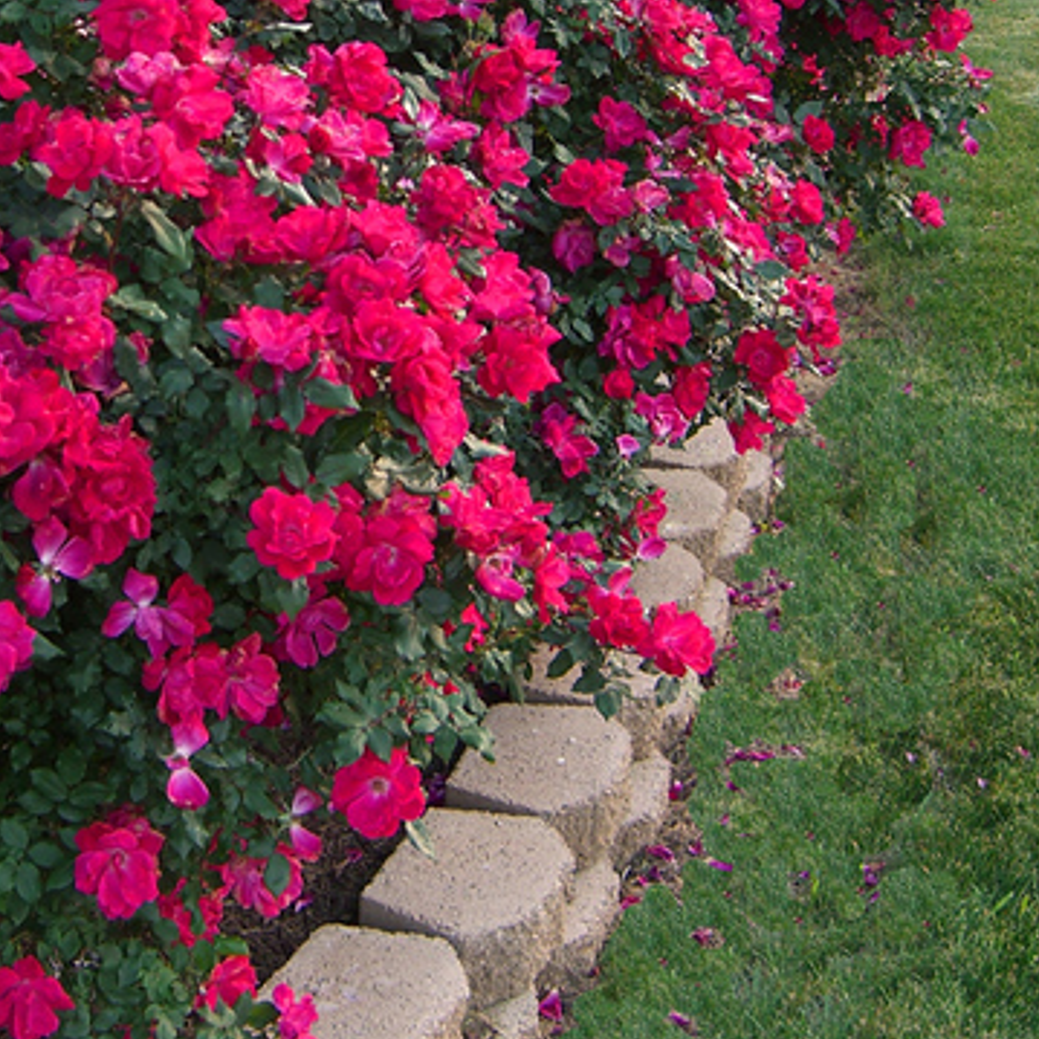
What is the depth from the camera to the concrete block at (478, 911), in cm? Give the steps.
Edges: (396, 848), (548, 963)
Actual size parallel to the image plane ≈ 25.9 cm
Size in the image = √((548 - 396)² + (963 - 848)²) = 191 px
Focal length ≈ 1700 px
Distance = focal length · actual size / size in the image = 1700 · 25.9 / 191 = 230.5 cm
